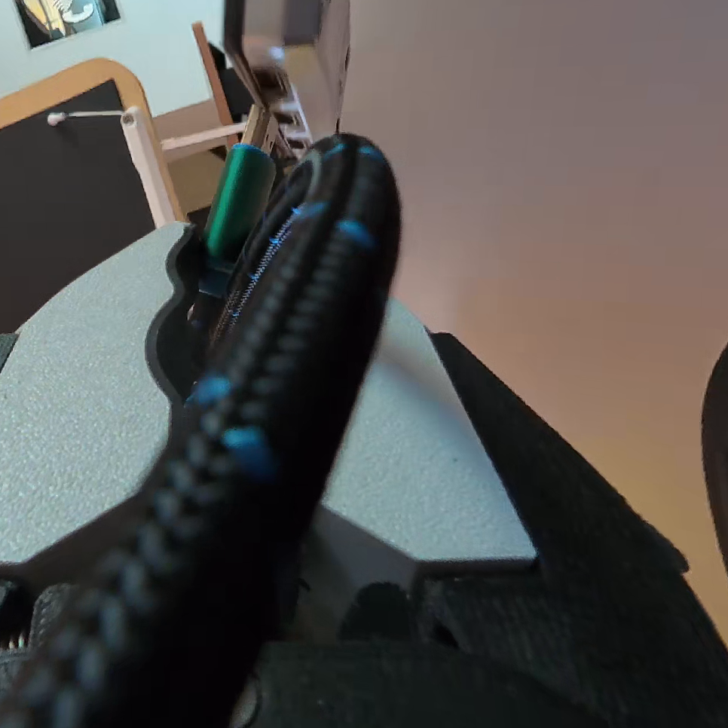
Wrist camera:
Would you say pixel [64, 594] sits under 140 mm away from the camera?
Yes.

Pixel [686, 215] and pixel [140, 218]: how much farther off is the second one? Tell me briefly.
Subtracting the depth of pixel [686, 215] from that of pixel [140, 218] gives 386 mm.

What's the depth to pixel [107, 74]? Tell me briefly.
The range from the camera to pixel [107, 74] is 507 mm.

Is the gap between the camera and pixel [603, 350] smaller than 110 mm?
No.

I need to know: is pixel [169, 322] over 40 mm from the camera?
Yes.

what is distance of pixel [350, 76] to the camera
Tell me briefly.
Measured from the camera, pixel [350, 76] is 352 mm away.

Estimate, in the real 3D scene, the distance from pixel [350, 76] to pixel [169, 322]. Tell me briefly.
Pixel [169, 322] lies at a distance from pixel [350, 76] of about 309 mm.

